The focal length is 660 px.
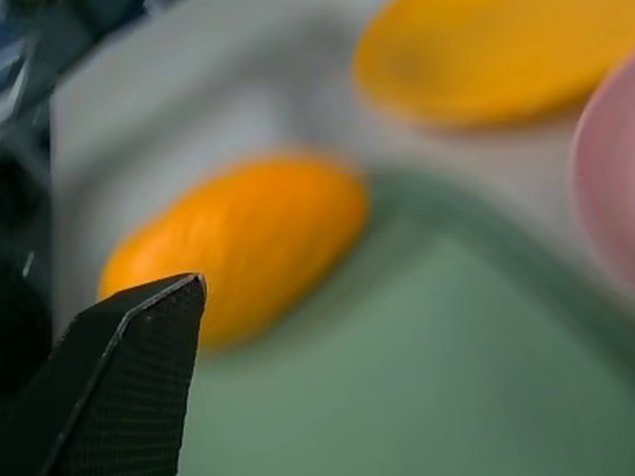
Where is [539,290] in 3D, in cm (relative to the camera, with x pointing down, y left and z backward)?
(1.7, -7.3, -20.9)

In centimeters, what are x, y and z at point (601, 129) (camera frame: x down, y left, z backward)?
(-4.1, -10.6, -23.8)

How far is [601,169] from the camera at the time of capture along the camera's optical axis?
0.23 metres

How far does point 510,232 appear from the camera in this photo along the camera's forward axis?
0.769 ft

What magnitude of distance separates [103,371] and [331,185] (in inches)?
7.66

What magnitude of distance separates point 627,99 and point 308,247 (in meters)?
0.14

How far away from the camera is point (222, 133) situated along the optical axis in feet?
1.38

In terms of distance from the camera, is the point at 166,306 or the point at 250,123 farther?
the point at 250,123

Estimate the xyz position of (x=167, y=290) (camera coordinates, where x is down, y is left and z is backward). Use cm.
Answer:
(0.7, 2.0, -8.9)

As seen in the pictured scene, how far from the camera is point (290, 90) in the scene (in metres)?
0.42

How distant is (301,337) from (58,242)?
24.0 cm

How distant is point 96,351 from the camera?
0.231 ft

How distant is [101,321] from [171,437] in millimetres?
20

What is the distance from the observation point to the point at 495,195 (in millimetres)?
254

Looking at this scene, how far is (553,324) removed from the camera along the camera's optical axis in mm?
197

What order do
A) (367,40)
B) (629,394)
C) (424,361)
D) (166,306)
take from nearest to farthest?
1. (166,306)
2. (629,394)
3. (424,361)
4. (367,40)

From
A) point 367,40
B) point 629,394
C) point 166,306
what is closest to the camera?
point 166,306

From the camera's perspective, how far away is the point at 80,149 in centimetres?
51.2

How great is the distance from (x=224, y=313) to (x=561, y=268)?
0.405ft

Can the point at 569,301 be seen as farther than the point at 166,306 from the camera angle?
Yes

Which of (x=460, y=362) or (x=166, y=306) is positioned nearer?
(x=166, y=306)

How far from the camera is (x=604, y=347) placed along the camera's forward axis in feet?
0.60

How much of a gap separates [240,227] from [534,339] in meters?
0.11
